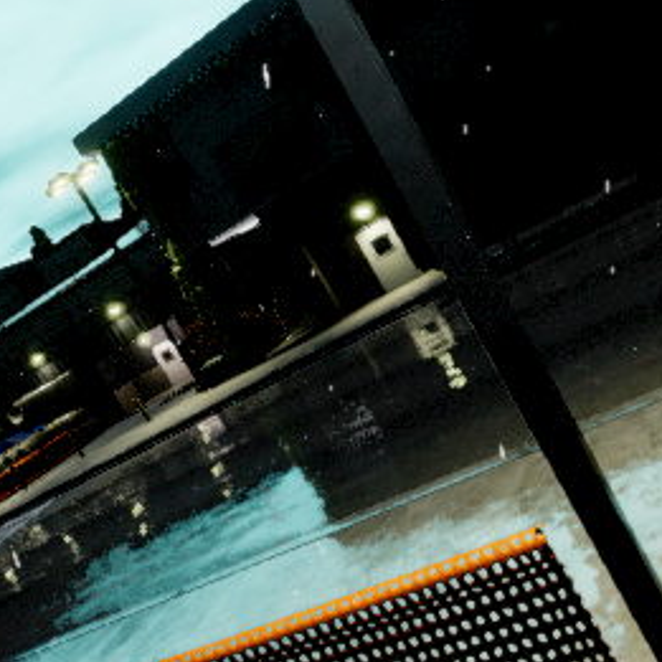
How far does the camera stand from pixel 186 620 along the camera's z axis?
369 inches

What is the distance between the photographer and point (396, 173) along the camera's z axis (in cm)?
378

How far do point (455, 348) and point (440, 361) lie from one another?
539 mm

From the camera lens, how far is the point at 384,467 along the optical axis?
1174 cm

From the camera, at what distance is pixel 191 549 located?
13221 mm

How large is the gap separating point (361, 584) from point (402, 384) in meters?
8.66

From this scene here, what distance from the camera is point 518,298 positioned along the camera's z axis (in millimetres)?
17904

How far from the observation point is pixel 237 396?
89.5ft

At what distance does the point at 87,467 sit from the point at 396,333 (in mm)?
15038

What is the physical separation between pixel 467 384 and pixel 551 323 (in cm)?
202

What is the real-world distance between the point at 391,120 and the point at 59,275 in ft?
154

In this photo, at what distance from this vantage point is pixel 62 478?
32486 millimetres

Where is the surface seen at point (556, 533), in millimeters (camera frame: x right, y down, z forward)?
(1868, 1714, 6647)

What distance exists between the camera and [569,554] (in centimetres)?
624

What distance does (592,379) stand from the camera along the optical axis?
1055 centimetres

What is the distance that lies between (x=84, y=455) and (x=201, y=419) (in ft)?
35.0

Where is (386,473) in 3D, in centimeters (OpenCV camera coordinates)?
(79, 208, 1145)

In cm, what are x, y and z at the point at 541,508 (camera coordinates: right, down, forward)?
(189, 163, 723)
